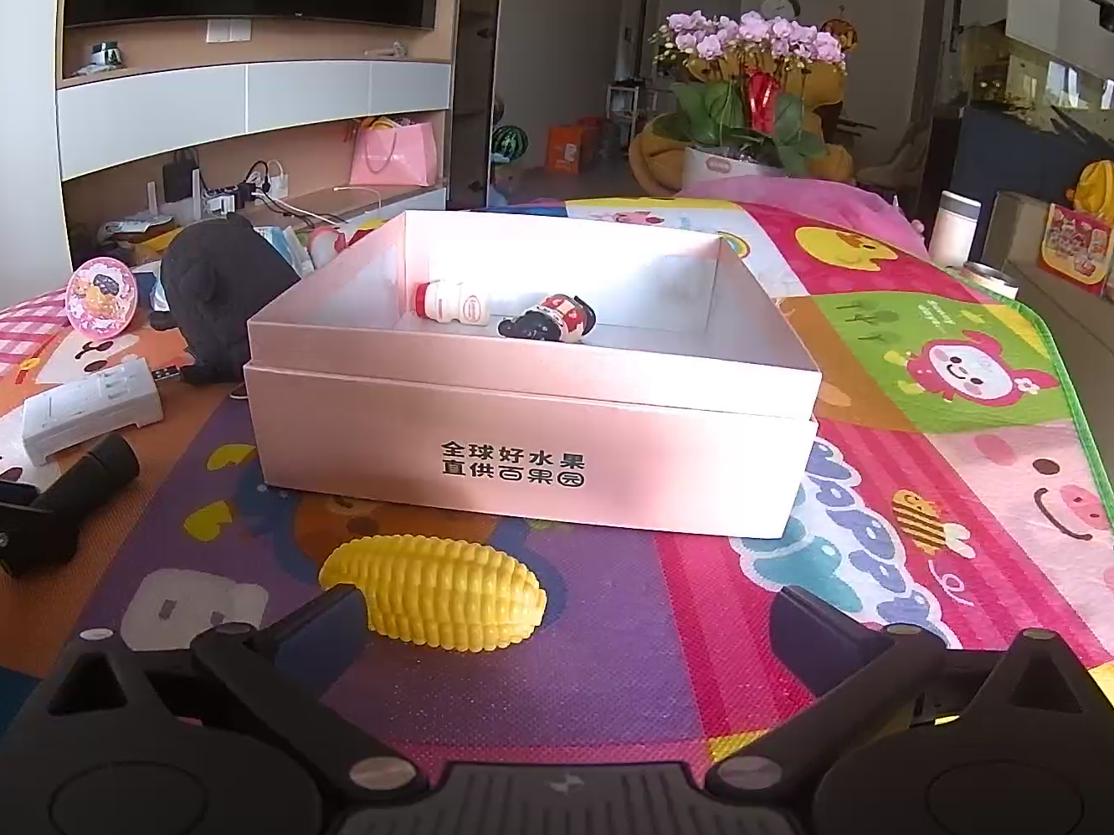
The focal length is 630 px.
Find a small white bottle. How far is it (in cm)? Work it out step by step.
Pixel: (443, 302)
Endpoints: (414, 298), (488, 305)
Size in the image = √((488 - 414)² + (305 - 298)²) = 74 px
Actual size ≈ 4.5 cm
Distance = focal length × actual size / size in the image = 630 × 4.5 / 74 = 38.3 cm
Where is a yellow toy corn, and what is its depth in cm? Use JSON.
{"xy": [443, 593], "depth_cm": 15.5}
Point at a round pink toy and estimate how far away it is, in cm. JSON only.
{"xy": [99, 299], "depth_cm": 31.7}
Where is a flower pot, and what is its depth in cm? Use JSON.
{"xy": [699, 162], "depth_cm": 116.0}
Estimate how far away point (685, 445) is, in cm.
19.8
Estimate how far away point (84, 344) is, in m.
0.321
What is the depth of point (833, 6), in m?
3.918
